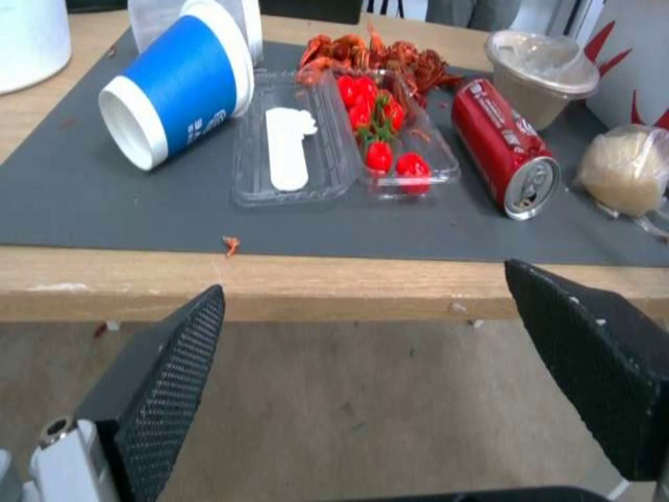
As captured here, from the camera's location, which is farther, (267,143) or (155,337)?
(267,143)

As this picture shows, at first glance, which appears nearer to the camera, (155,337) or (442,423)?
(155,337)

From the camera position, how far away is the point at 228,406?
895 mm

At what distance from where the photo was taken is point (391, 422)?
96.4 cm

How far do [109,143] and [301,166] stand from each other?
0.179 metres

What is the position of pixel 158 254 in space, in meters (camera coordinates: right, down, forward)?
(-0.127, -0.001, 0.246)

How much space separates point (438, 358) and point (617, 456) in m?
1.120

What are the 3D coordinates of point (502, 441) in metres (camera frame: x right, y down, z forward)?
(0.498, 0.406, 0.996)

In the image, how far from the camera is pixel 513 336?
1.280m

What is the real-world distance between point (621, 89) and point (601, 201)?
215mm

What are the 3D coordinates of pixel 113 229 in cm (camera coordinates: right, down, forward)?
(-16.4, -1.6, 25.3)

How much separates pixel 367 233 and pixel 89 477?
241 mm

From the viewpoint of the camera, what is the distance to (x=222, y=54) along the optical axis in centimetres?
30.8

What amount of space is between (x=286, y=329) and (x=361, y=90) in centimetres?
76.0

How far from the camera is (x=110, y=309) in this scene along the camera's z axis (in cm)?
22.7

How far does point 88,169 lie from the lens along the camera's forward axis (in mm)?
289

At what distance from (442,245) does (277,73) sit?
26.9 centimetres

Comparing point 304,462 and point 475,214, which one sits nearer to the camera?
point 475,214

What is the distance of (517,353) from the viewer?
1225mm

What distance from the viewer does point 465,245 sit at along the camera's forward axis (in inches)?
11.66

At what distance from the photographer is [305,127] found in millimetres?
367

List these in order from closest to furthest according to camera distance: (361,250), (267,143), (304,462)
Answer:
(361,250) → (267,143) → (304,462)

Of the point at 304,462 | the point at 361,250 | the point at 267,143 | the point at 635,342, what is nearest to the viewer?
the point at 635,342
